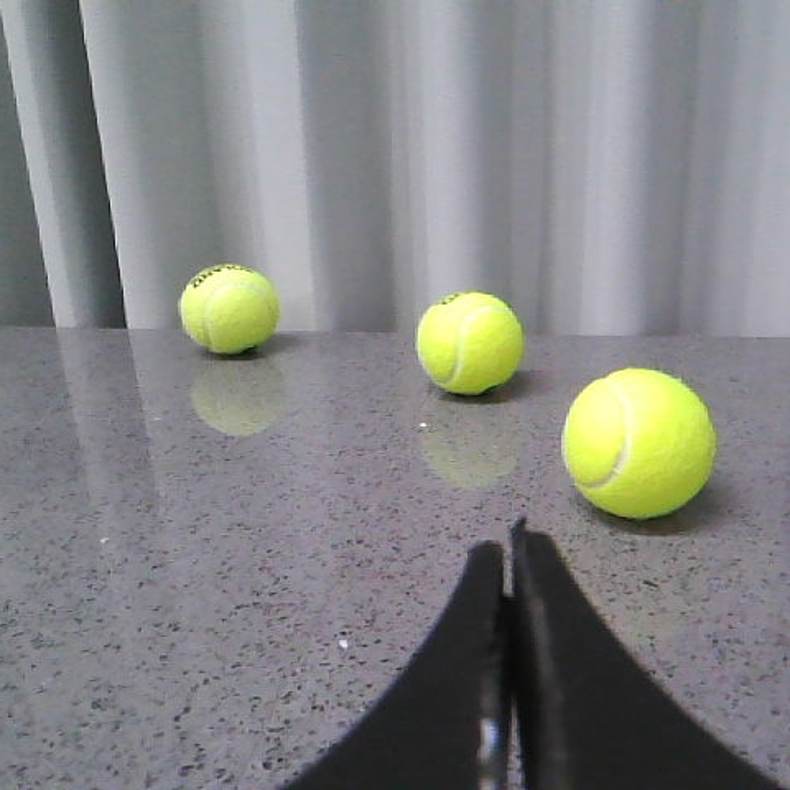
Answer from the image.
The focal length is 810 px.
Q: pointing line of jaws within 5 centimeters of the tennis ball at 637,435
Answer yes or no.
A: No.
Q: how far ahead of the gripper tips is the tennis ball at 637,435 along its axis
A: 20.9 centimeters along the approach axis.
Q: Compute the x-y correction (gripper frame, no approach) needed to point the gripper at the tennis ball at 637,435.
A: Move the gripper 5.3 centimeters to the right and 7.0 centimeters down.
